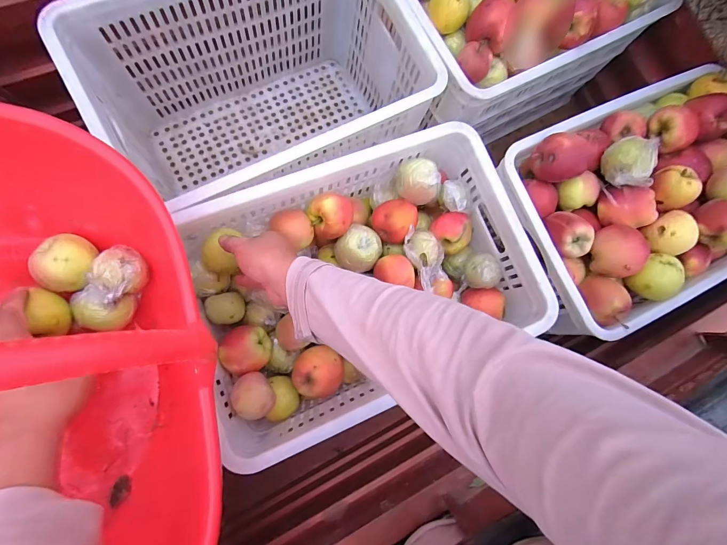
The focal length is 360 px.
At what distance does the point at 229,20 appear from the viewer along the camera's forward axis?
645 millimetres

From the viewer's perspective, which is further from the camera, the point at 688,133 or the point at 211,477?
the point at 688,133

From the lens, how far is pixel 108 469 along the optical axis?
0.429 metres

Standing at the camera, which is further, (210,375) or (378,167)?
(378,167)

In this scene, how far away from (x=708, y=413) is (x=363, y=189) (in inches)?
22.03

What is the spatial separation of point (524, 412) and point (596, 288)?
0.466 metres

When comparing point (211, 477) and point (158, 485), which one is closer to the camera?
point (211, 477)

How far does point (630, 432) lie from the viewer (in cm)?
17.1

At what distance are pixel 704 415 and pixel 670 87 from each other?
24.40 inches

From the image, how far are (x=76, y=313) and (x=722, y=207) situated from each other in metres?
0.943

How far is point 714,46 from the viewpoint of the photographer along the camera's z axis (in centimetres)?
69.3

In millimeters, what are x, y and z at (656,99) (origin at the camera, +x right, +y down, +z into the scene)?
(568, -336, 690)

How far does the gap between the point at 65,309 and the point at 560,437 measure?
511 mm

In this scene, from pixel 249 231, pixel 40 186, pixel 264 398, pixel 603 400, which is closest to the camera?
pixel 603 400

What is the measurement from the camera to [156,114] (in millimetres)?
750

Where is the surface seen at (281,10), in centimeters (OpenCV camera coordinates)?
(-15.7, -50.3, 68.3)

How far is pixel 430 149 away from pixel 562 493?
53.4cm

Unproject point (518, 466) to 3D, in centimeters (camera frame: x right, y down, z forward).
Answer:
(8.6, 10.8, 19.9)

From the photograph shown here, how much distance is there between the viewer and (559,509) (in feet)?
0.568

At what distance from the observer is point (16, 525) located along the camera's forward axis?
0.254m

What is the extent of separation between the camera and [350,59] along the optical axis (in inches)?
32.55

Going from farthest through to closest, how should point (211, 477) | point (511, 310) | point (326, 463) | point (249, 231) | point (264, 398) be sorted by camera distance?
point (326, 463) > point (511, 310) > point (249, 231) > point (264, 398) > point (211, 477)

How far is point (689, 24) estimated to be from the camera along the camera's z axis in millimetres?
708
